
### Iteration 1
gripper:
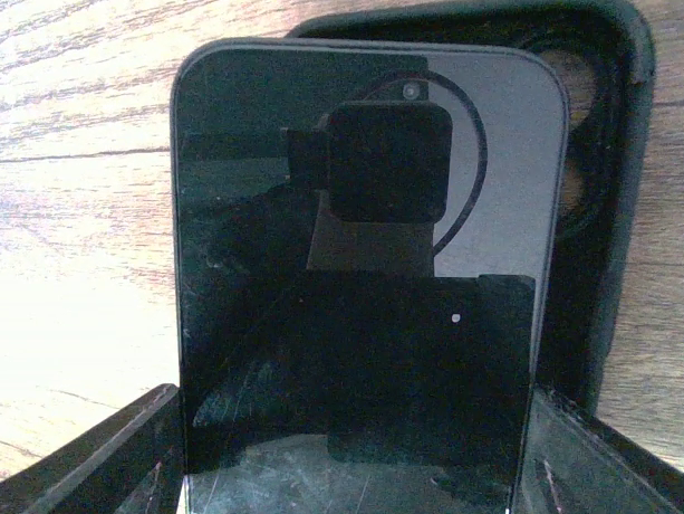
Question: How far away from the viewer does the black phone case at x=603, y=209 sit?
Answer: 8.4 centimeters.


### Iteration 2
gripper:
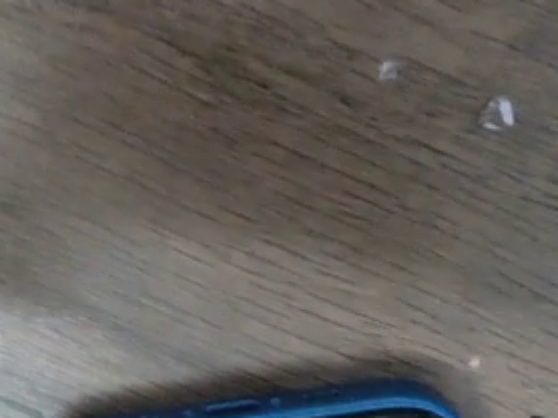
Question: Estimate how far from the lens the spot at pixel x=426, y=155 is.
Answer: 11.9 centimeters.

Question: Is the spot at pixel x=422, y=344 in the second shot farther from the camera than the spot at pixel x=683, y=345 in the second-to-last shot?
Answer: Yes.


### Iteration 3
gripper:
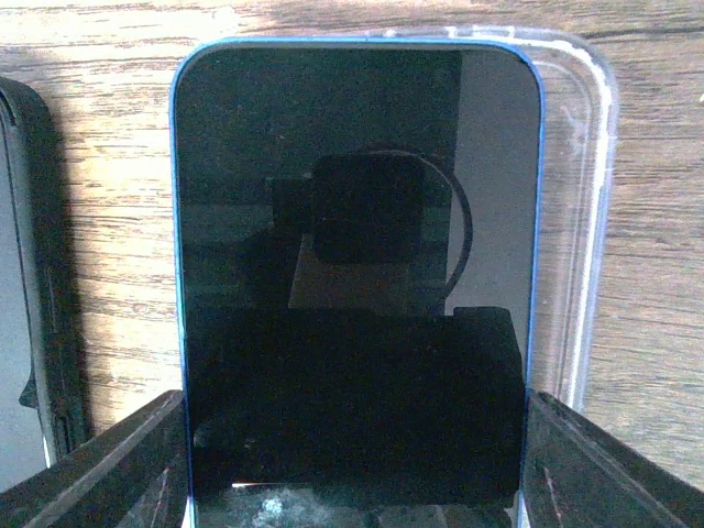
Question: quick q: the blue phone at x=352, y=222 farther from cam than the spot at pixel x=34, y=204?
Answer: No.

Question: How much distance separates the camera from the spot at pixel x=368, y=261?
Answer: 8.4 centimeters.


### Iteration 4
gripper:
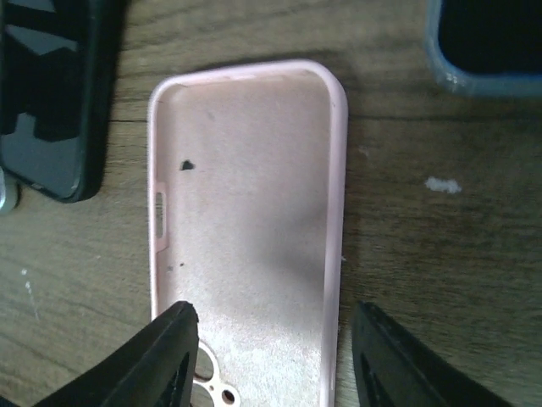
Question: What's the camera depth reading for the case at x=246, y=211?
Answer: 12.7 centimeters.

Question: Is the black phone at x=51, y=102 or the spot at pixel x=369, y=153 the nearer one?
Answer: The spot at pixel x=369, y=153.


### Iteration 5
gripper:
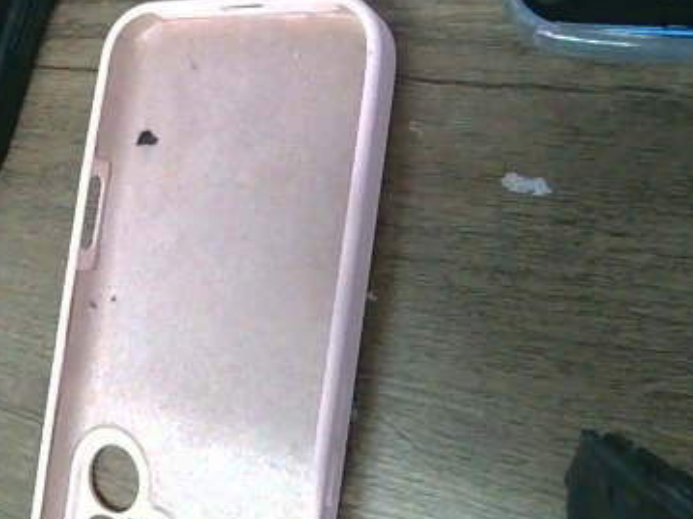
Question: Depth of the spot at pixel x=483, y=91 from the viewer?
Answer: 15.8 centimeters.

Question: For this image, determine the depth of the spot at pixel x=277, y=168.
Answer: 17.3 centimeters.

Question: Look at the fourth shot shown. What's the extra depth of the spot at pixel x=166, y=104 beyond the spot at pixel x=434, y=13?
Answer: 5.3 centimeters.

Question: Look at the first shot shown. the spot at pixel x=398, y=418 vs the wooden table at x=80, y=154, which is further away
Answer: The wooden table at x=80, y=154.

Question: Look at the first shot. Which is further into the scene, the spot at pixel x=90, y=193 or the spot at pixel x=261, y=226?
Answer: The spot at pixel x=90, y=193.

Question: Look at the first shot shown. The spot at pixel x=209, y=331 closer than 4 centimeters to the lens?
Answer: No.

